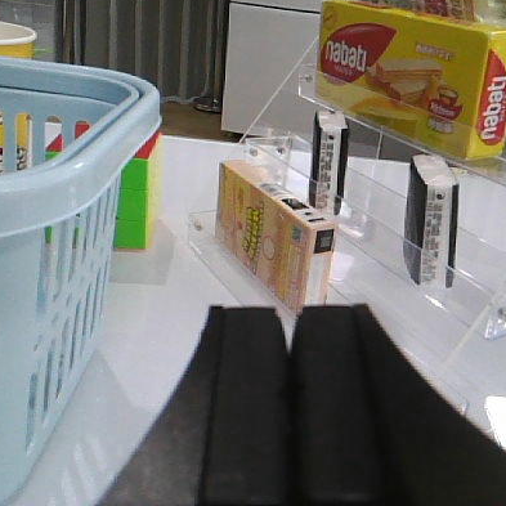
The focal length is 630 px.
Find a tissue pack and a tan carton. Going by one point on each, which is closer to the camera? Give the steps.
Tissue pack: pixel (430, 220), depth ≈ 40.0 cm
Tan carton: pixel (273, 233), depth ≈ 50.1 cm
Depths: 40.0 < 50.1
Answer: tissue pack
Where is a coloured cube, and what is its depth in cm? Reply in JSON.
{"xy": [135, 189], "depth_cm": 55.8}
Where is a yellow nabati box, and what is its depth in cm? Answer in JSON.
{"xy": [425, 74], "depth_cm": 46.8}
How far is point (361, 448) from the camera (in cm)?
7.9
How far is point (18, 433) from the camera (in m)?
0.298
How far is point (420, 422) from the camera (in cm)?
7.9
